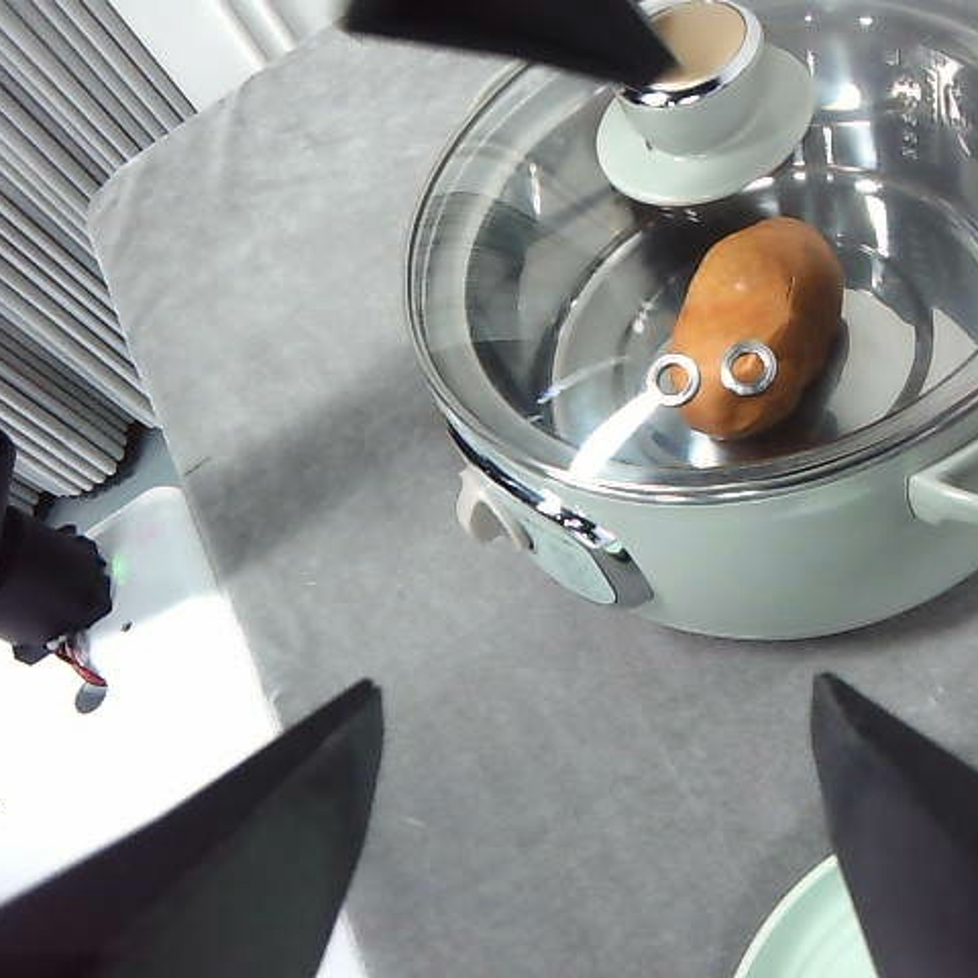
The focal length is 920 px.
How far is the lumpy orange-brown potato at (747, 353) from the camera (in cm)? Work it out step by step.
True span ≈ 8.8 cm
Edges: (718, 436), (794, 221)
Apparent span = √((794 − 718)² + (436 − 221)²) = 228 px
Depth = focal length × true span / apparent span = 920 × 8.8 / 228 = 35.5 cm
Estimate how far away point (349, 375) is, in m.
0.532
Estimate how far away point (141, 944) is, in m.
0.069
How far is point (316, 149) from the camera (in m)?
0.650
